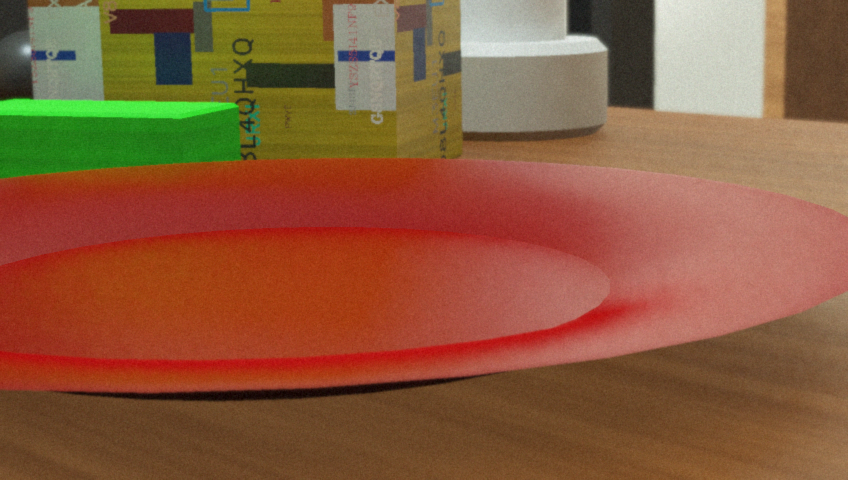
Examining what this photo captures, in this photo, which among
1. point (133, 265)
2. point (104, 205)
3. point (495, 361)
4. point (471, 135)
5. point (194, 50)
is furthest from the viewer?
point (471, 135)

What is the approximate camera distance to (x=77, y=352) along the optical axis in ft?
0.802

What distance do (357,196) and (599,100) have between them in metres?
0.217

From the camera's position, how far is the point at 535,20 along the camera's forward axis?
56.0 cm

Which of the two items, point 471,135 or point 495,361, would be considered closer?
point 495,361

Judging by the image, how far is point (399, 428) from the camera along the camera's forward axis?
215 mm

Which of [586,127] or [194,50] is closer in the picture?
[194,50]

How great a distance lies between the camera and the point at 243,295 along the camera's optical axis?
0.285 metres

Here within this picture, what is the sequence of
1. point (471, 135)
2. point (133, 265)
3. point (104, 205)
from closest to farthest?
point (133, 265) < point (104, 205) < point (471, 135)

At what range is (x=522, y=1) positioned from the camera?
0.557m

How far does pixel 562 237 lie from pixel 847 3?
1.807m

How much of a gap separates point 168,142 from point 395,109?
0.240 feet

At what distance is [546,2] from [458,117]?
0.078 m

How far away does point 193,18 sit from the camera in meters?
0.461

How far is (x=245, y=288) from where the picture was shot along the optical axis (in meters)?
0.291

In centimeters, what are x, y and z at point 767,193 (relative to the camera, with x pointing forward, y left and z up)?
(32.9, -7.4, 1.0)

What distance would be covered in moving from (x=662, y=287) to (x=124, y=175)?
167 mm

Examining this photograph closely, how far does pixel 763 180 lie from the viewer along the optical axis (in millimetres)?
447

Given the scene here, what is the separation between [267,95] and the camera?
45.8 cm

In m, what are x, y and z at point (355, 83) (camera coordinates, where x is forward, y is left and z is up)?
(0.449, 0.020, 0.046)

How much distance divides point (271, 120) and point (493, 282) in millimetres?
183

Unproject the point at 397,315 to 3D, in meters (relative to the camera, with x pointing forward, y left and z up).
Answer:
(0.266, 0.005, -0.013)

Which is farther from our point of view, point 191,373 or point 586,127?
point 586,127
